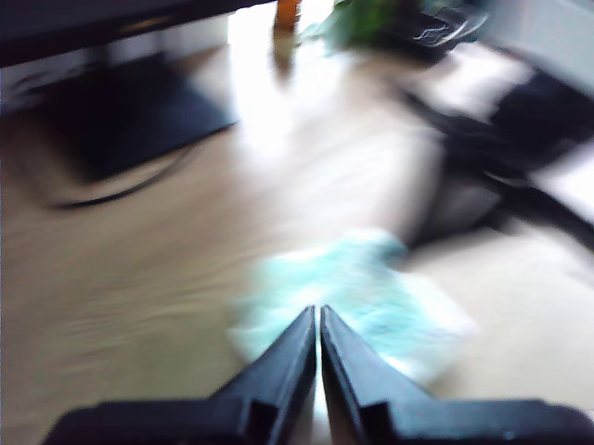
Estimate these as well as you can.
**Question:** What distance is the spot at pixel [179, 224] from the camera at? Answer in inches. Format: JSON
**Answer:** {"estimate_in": 14.8}

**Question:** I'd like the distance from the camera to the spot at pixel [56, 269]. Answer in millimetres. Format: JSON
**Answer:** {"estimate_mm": 329}

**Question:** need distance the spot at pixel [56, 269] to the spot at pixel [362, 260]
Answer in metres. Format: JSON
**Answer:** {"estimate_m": 0.249}

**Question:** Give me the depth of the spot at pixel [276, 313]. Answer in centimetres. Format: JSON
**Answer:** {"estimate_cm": 32.6}

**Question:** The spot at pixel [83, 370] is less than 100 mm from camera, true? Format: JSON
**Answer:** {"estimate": false}

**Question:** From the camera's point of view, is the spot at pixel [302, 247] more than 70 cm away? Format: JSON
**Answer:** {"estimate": false}

